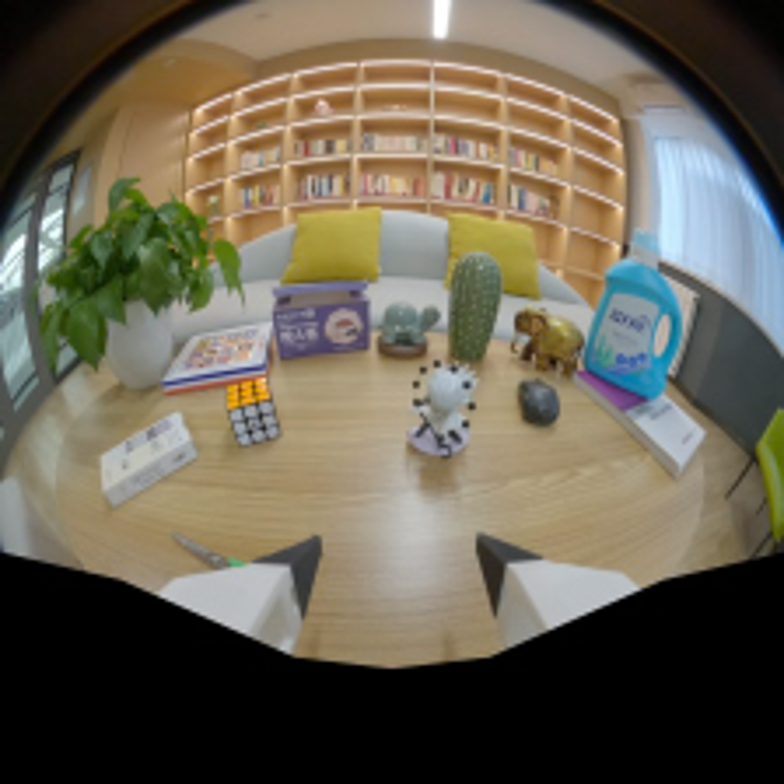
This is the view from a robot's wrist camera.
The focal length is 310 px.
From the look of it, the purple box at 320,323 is 0.483 m from the camera.
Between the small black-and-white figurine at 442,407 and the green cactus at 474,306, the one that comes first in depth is the small black-and-white figurine.
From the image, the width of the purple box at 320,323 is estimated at 0.157 m.
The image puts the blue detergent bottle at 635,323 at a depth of 0.353 m.
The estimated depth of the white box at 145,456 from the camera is 0.252 m.
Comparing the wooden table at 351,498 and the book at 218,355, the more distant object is the book.
